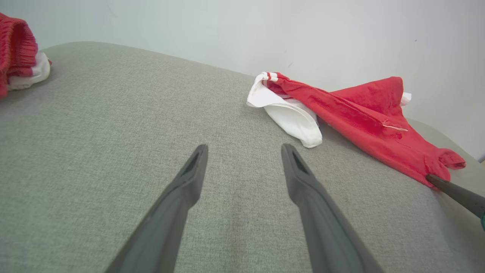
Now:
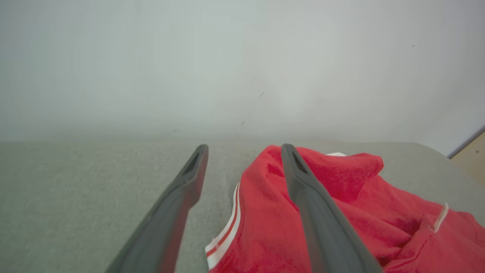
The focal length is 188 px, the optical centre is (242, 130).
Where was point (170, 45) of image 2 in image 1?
[252, 28]
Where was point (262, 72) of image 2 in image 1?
[309, 52]
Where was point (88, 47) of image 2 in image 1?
[208, 25]
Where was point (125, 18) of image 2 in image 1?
[232, 10]
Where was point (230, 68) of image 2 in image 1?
[287, 47]
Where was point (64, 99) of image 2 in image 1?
[185, 56]
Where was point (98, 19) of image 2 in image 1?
[218, 9]
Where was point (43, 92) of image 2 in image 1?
[176, 50]
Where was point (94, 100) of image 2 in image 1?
[201, 59]
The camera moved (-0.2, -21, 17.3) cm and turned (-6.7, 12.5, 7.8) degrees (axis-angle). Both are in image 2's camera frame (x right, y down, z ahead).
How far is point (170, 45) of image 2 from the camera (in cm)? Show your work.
In image 1: (252, 28)
Lens distortion: small
With the camera's turn undone = (252, 28) rotated by (6.7, -12.5, -7.8) degrees = (193, -3)
Disparity in y = -3 - 45 = -48 px
Pixels from centre = -3 - 130 = -133 px
Depth = (focal length × move down - pixels from centre × move ahead) / disparity = (188 × (-21) - (-133) × 17.3) / (-48) = (-3948 - (-2300.9)) / (-48) = -1647.1 / (-48) = 34.3 cm
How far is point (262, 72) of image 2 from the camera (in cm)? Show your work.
In image 1: (309, 52)
Lens distortion: small
With the camera's turn undone = (309, 52) rotated by (6.7, -12.5, -7.8) degrees = (255, 23)
Disparity in y = 23 - 72 = -49 px
Pixels from centre = 23 - 130 = -107 px
Depth = (focal length × move down - pixels from centre × move ahead) / disparity = (188 × (-21) - (-107) × 17.3) / (-49) = (-3948 - (-1851.1)) / (-49) = -2096.9 / (-49) = 42.8 cm
